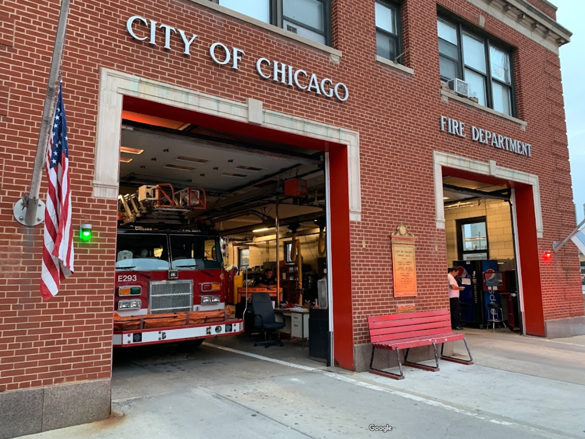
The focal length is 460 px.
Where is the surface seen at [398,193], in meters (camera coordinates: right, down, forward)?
(2.16, -0.53, 9.37)

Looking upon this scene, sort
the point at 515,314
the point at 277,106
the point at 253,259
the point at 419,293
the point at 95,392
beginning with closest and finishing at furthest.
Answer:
the point at 95,392 < the point at 277,106 < the point at 419,293 < the point at 515,314 < the point at 253,259

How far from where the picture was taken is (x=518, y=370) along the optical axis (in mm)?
8469

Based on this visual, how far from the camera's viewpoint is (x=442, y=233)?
10086 mm

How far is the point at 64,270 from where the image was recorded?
4816mm

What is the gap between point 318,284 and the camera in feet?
29.5

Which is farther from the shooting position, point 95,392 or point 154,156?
point 154,156

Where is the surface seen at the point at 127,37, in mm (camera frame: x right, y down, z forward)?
(-2304, -2544, 6418)

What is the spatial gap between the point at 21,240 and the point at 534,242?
12.4 m

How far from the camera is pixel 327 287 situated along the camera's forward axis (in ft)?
28.8

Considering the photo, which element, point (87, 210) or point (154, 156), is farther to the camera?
point (154, 156)

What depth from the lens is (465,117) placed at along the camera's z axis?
36.8ft

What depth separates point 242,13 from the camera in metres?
7.65

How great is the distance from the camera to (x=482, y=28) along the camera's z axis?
40.5ft

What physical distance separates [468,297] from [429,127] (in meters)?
7.68

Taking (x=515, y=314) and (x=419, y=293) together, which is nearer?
(x=419, y=293)

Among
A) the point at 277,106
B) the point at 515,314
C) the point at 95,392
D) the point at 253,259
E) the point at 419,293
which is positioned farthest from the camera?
the point at 253,259

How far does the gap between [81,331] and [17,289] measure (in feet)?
2.82

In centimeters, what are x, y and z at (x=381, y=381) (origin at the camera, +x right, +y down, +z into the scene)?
(144, 264, 750)

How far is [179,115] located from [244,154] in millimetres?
2681

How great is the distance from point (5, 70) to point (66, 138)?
1.37 meters

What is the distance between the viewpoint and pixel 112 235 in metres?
5.91

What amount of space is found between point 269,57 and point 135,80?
247cm
